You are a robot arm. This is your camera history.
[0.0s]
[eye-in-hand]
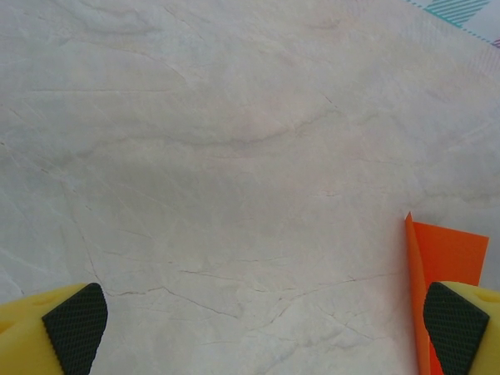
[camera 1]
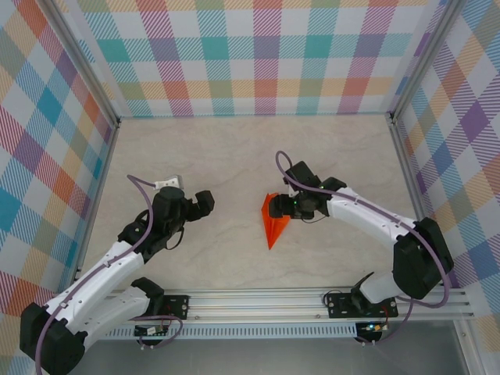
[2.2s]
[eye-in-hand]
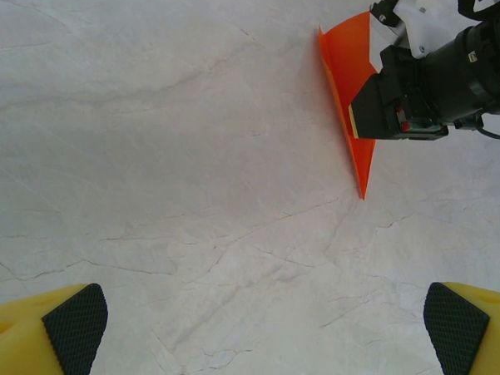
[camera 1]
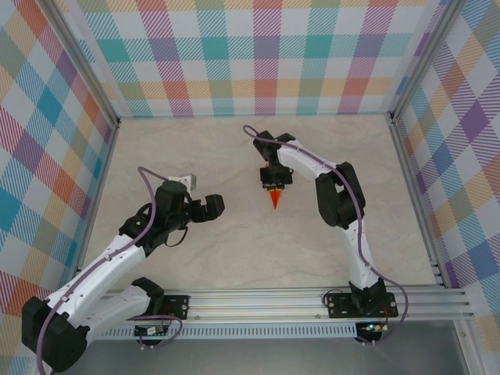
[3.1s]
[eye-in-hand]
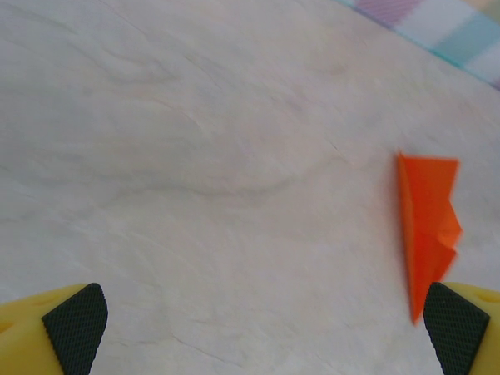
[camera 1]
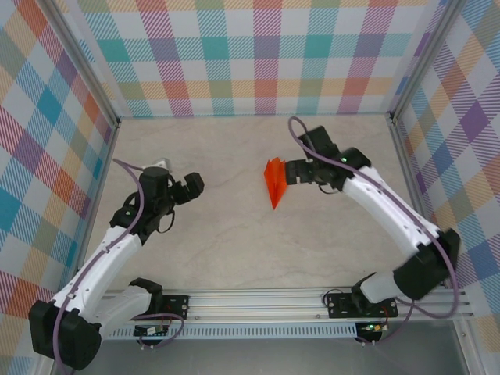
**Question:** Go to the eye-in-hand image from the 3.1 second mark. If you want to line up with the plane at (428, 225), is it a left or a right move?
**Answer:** It's right for the plane at (428, 225).

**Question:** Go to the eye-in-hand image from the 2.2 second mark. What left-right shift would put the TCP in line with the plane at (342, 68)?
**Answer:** Looks like 8.9 cm to the right.

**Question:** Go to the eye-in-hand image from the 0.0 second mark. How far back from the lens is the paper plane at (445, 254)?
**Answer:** It's 33.1 cm away.

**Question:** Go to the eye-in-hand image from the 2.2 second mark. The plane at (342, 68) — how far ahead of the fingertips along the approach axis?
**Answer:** 30.1 cm from the fingertips.

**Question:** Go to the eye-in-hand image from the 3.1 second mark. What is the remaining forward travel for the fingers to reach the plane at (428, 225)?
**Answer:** Estimated 24.2 cm.

